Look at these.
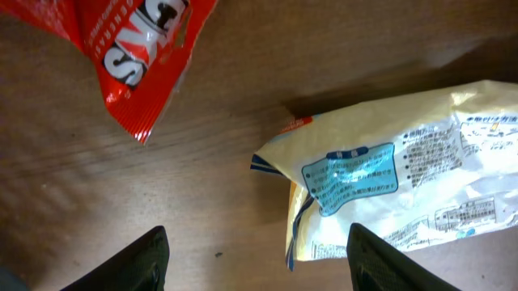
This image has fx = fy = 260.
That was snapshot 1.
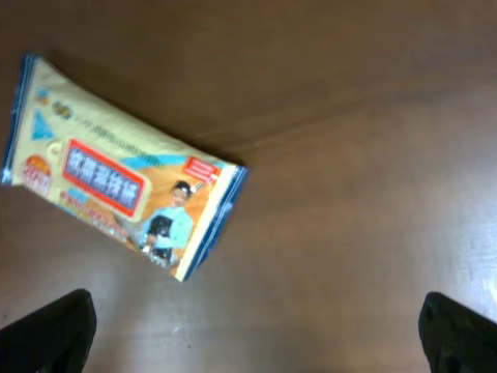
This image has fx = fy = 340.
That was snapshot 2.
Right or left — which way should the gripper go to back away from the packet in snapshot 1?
Left.

